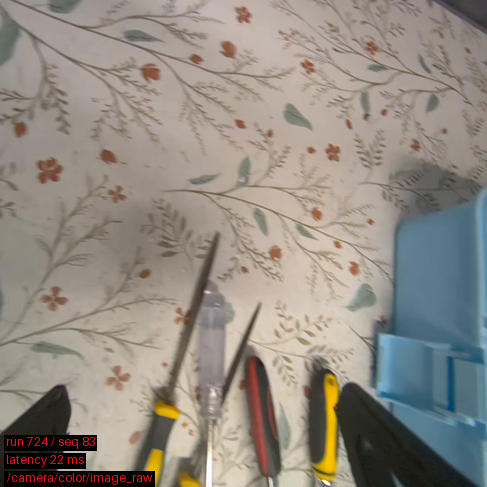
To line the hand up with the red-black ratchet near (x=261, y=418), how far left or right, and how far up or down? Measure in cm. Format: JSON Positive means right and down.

{"right_cm": 3.9, "down_cm": 8.7}

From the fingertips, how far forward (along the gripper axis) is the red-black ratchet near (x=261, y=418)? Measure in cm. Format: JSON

{"answer_cm": 5.0}

